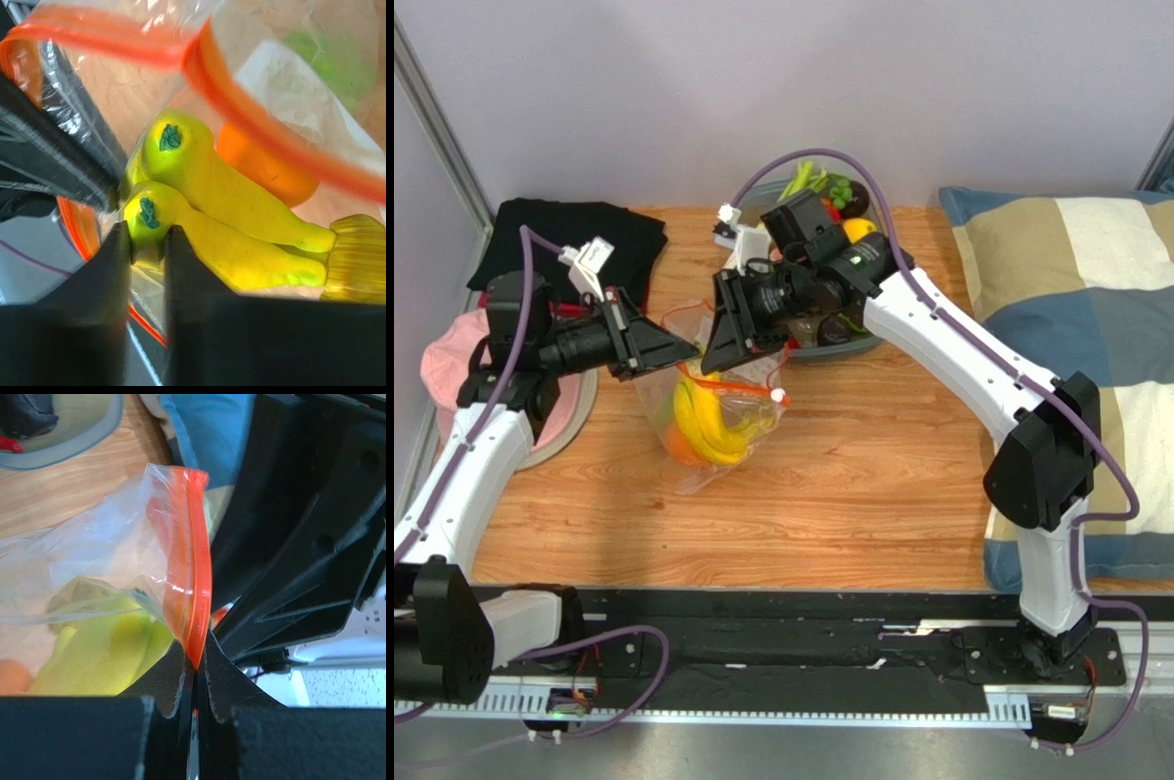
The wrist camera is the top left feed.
Input: How far is the spot at x=114, y=235 from where the picture was taken?
Output: Approximately 4.9 inches.
Input: what depth is the spot at x=158, y=360 at
Output: Approximately 20.1 inches.
Input: How far is the spot at x=184, y=283 to the yellow banana @ x=217, y=195?
Output: Approximately 2.7 inches.
Input: Estimate the distance between the camera and the yellow banana @ x=217, y=195.
Output: Approximately 6.0 inches.
